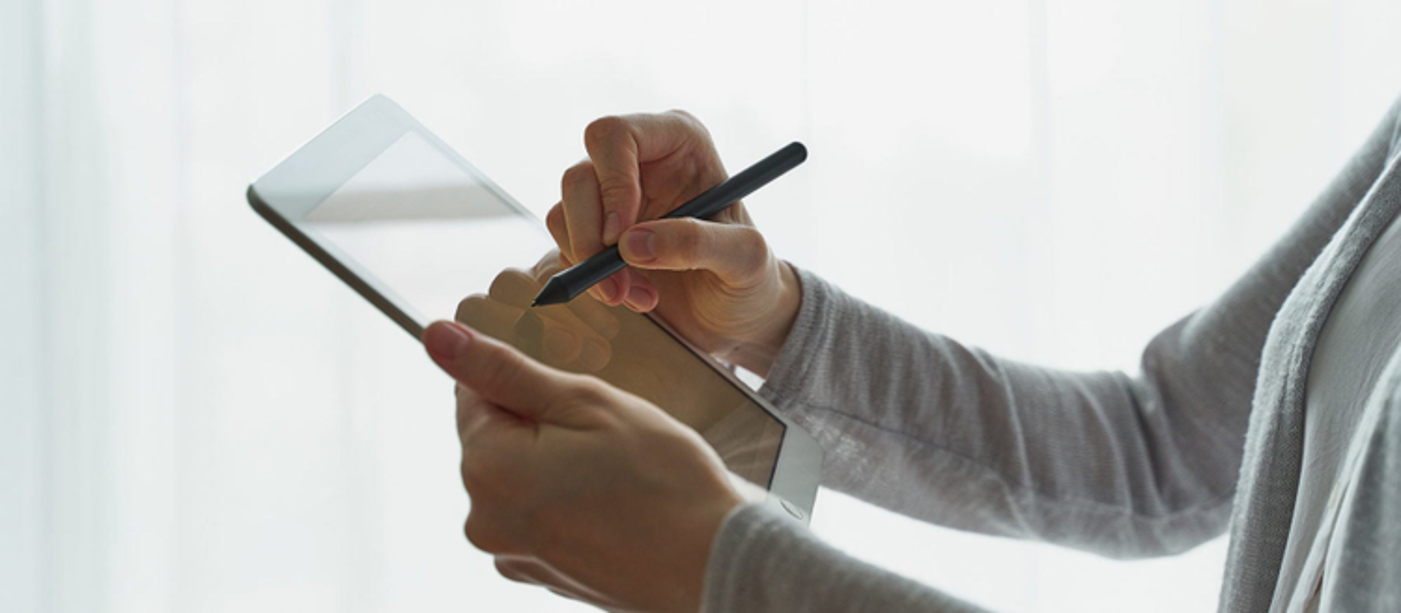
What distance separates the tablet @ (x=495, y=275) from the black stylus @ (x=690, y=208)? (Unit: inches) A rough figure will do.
3 inches
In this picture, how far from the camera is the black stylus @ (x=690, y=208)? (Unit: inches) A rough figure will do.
19 inches
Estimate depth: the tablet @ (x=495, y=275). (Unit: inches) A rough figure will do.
18 inches
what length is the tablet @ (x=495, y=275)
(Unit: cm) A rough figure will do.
23 centimetres
